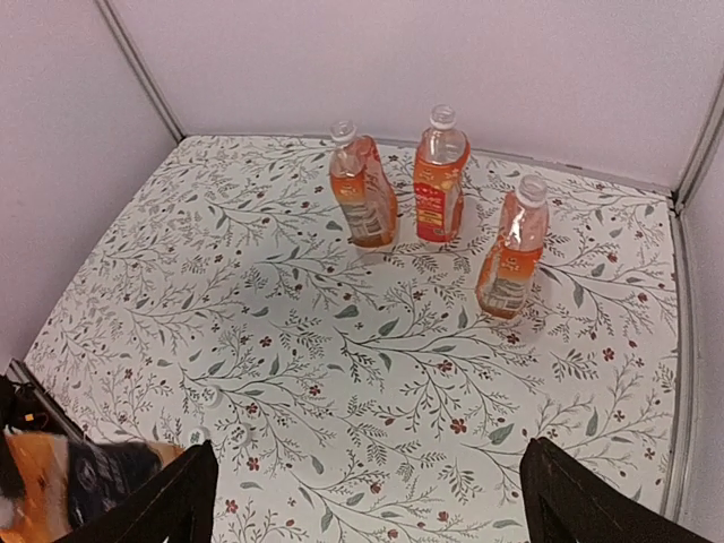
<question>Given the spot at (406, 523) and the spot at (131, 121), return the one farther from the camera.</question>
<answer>the spot at (131, 121)</answer>
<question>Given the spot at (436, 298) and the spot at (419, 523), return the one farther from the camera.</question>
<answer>the spot at (436, 298)</answer>
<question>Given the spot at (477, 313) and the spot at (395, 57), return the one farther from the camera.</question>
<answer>the spot at (395, 57)</answer>
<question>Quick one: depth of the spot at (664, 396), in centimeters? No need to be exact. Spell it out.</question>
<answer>thirty-five centimetres</answer>
